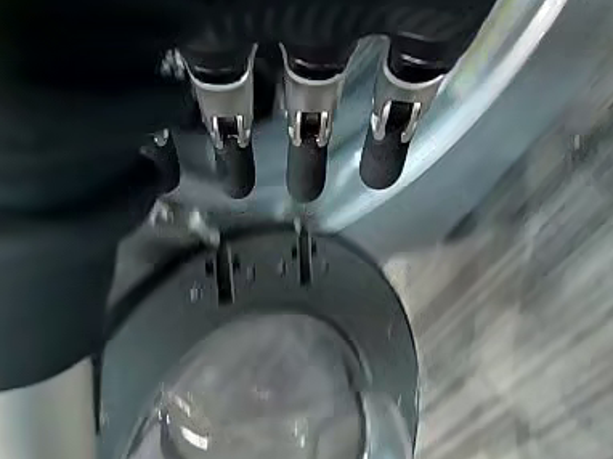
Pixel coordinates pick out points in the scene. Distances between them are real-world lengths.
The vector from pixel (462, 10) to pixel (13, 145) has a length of 8.0 cm.
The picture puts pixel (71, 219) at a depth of 6.2 cm.
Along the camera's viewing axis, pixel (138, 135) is 6.5 cm out.
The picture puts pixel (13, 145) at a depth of 5.1 cm.
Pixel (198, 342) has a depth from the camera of 36.9 cm.
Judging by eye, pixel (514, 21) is 43.6 cm from the camera.
